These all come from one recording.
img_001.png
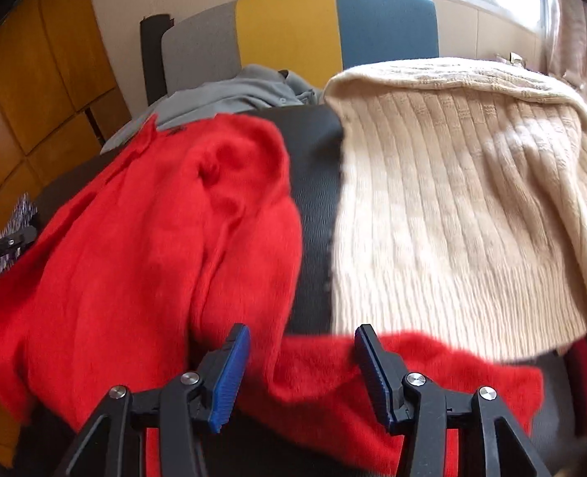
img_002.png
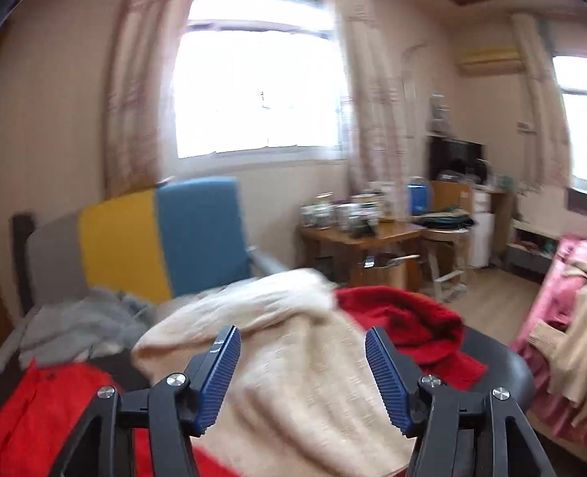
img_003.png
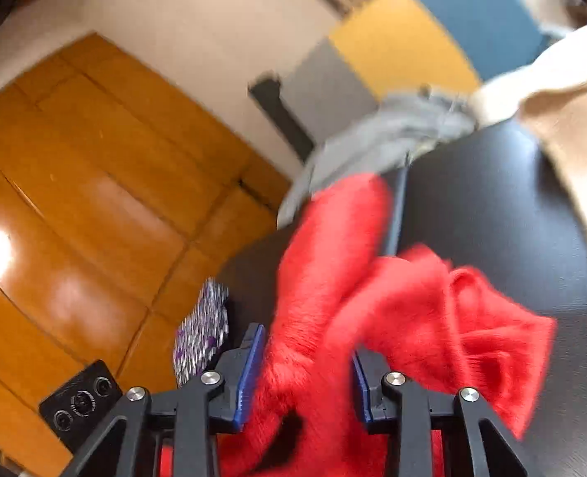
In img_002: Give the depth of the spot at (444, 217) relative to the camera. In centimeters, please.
134.1
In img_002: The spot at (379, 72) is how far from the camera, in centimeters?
122.7
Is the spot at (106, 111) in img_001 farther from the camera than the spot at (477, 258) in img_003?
Yes
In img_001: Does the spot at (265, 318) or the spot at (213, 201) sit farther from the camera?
spot at (213, 201)
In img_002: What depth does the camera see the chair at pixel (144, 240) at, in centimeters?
89.7
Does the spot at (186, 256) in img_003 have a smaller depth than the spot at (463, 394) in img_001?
No
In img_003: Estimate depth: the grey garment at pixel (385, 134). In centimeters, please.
65.9
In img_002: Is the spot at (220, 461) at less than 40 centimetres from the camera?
Yes
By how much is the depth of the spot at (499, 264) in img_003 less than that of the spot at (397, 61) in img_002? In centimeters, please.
114.2
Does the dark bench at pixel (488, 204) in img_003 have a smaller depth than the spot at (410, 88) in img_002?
Yes
